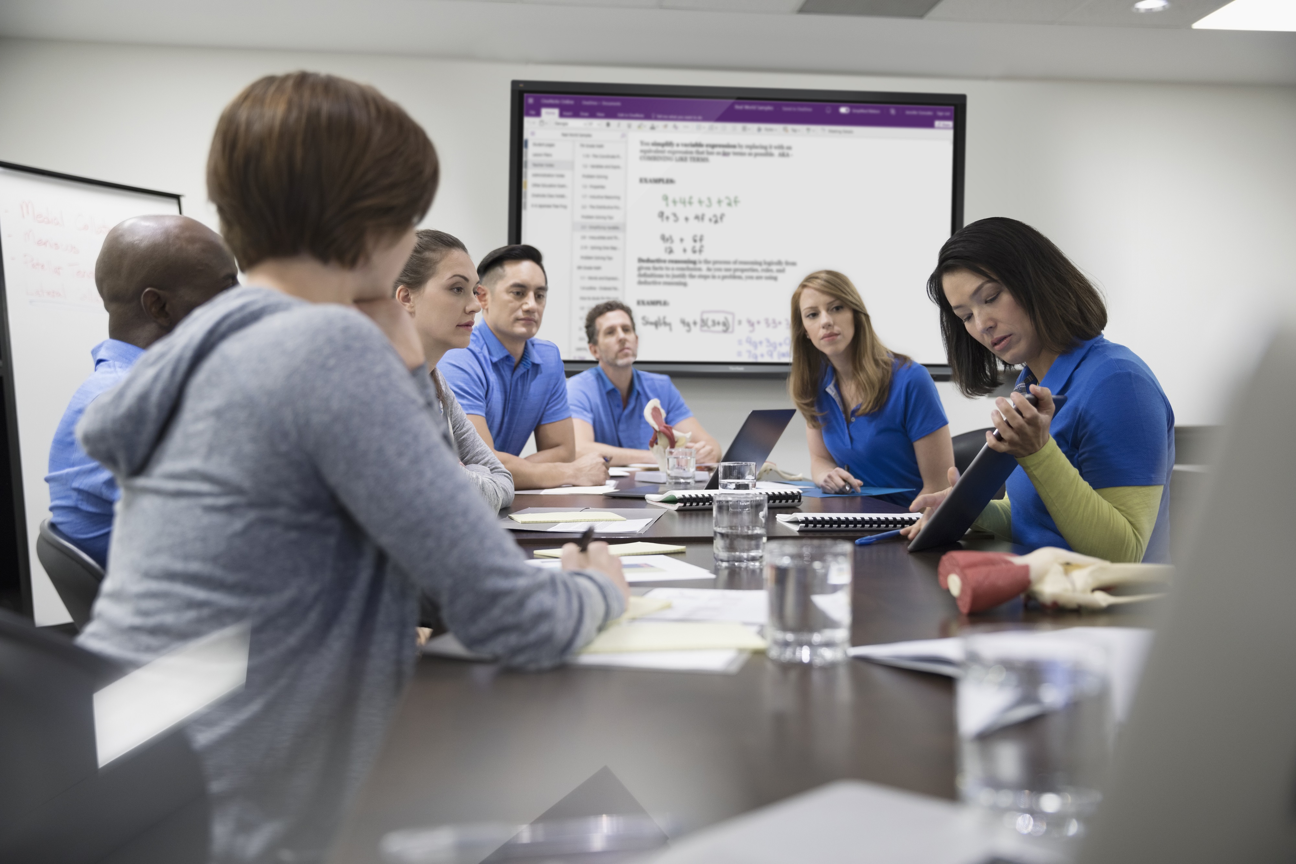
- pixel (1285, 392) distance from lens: 57.8 cm
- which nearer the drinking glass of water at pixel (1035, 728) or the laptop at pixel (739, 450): the drinking glass of water
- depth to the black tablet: 133.0 cm
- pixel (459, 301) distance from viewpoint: 212.5 cm
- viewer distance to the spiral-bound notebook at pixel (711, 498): 177.9 cm
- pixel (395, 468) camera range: 81.6 cm
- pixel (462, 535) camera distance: 82.7 cm
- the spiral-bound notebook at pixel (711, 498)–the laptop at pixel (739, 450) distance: 64.8 cm
